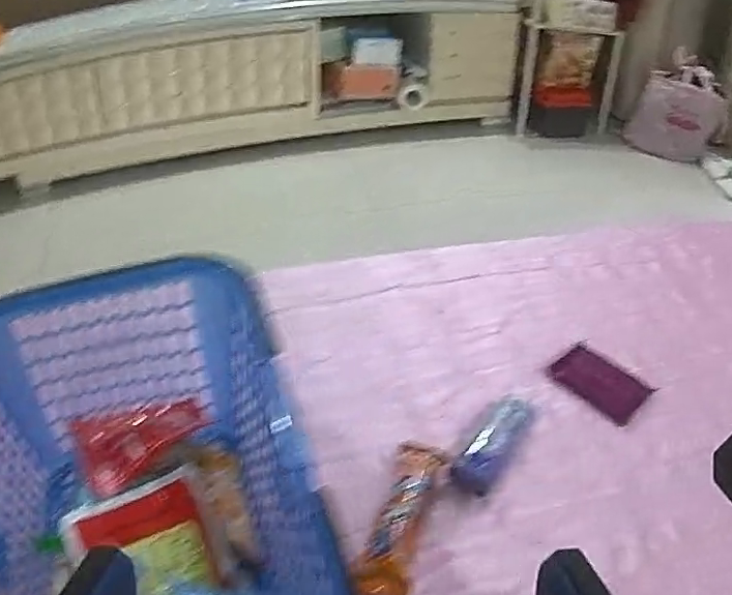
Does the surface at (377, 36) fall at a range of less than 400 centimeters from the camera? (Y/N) Y
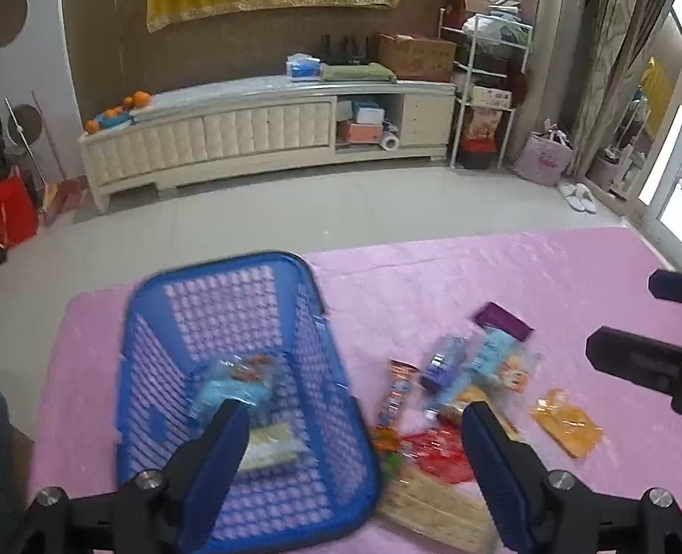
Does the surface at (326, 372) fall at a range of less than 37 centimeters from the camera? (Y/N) Y
